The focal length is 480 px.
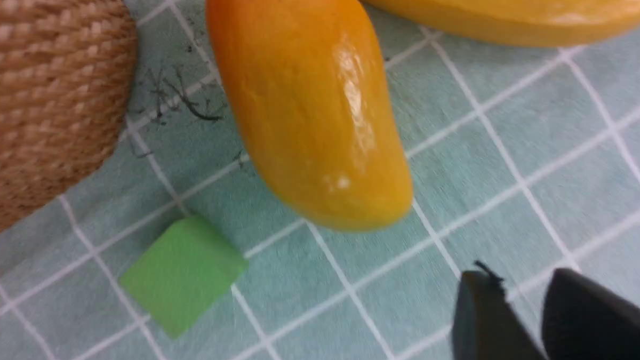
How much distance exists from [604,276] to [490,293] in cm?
17.7

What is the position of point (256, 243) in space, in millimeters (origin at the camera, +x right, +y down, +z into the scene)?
(-32, 32, 246)

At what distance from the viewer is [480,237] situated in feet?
0.797

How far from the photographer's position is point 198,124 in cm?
24.6

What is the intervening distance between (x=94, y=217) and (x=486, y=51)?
0.714 feet

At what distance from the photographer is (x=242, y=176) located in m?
0.246

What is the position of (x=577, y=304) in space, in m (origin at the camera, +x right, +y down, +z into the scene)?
(0.053, 0.026, 0.098)

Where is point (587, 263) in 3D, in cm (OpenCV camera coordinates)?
(13.5, 4.2, 24.1)

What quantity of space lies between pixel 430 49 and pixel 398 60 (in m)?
0.017

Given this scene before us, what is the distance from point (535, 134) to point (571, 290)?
16.0cm

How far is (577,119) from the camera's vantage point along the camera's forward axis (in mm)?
245

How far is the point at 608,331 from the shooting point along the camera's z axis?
9.0cm

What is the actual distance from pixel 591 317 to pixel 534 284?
0.159 m

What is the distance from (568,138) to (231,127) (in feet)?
0.563

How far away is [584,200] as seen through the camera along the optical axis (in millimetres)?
243

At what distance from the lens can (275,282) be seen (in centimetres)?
24.5

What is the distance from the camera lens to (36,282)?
0.249 meters

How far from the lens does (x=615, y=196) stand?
24.2cm
